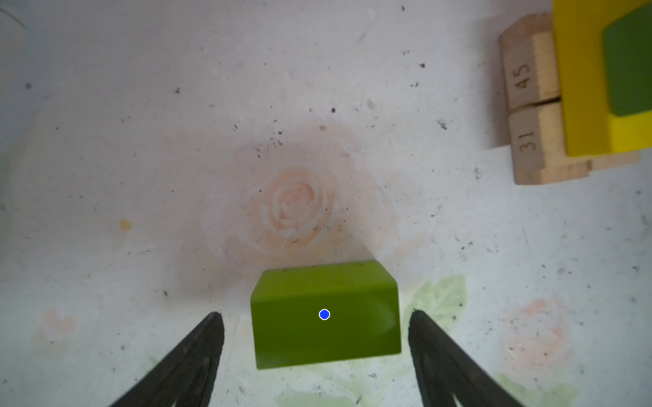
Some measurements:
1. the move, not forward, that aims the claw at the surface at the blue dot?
Right 0.4 cm; up 0.6 cm.
